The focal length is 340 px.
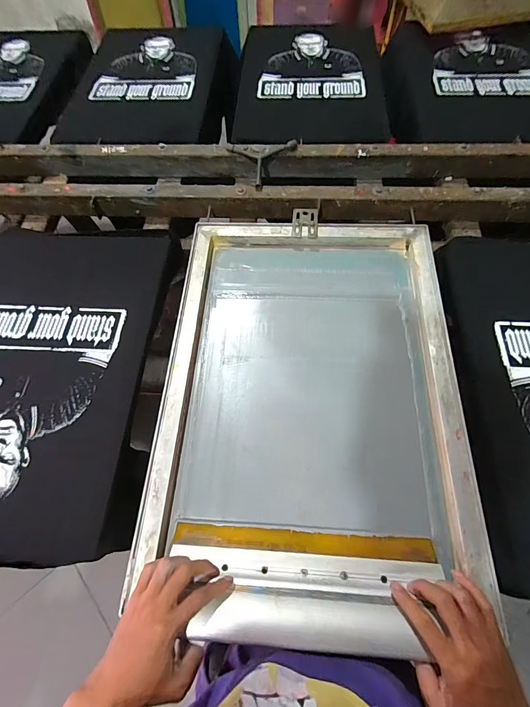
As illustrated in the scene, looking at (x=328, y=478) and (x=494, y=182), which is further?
(x=494, y=182)

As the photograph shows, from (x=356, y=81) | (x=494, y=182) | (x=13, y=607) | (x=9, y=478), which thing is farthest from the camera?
(x=13, y=607)

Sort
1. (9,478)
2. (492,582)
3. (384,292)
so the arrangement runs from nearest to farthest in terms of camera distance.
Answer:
(492,582), (9,478), (384,292)

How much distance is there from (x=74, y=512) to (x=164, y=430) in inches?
7.13

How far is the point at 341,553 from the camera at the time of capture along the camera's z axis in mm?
456

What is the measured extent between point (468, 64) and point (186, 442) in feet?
4.062

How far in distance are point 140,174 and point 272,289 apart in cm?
47.1

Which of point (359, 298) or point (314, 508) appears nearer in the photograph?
point (314, 508)

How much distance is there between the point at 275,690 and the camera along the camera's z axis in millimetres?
341

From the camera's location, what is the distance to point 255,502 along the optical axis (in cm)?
50.3

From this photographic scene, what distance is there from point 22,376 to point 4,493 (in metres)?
0.196

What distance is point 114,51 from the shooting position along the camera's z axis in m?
1.086

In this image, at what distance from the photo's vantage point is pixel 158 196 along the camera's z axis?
746 mm

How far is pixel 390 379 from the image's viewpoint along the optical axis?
0.572 m

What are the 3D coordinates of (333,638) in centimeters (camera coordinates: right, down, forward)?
(7.7, 32.2, 38.8)

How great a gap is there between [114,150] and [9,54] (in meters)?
0.726

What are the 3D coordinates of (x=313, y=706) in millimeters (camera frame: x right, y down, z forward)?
(46, 334, 325)

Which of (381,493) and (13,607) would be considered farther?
(13,607)

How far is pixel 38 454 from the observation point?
0.545 meters

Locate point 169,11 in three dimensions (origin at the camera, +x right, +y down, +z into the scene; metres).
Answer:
(-0.578, -2.064, 2.069)

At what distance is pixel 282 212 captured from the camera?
73.7cm

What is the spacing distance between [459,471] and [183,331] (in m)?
0.479

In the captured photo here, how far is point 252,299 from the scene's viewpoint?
659 mm
